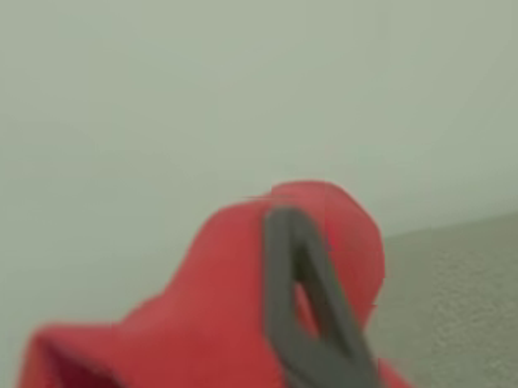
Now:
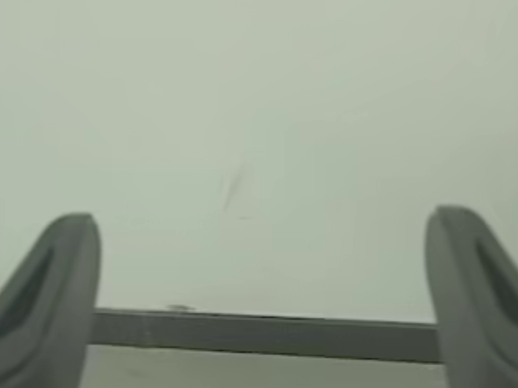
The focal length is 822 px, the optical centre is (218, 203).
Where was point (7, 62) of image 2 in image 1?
out of view
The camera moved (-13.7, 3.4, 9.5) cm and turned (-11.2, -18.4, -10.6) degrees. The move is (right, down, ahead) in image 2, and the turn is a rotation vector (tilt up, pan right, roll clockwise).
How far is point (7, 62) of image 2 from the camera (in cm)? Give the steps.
In image 1: out of view, so can't triangulate
Depth by eye: about 63.4 cm
